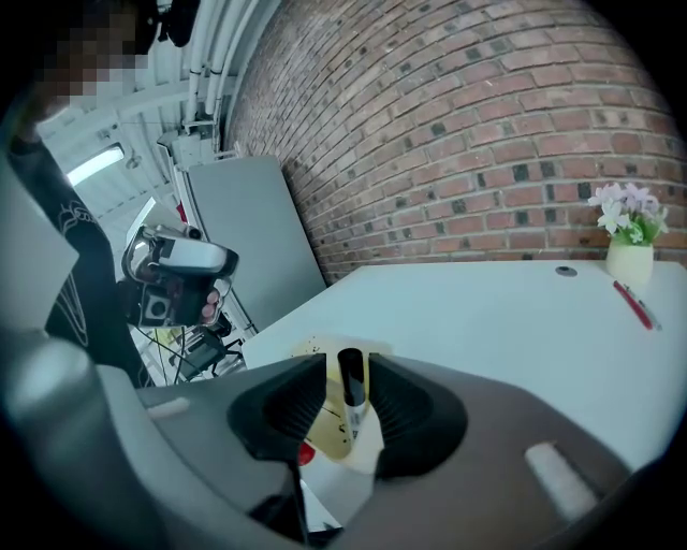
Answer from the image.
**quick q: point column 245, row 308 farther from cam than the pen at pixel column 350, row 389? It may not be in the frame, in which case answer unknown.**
yes

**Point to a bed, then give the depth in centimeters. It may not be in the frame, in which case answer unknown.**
unknown

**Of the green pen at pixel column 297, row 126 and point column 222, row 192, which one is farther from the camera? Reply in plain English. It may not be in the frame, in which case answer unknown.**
unknown

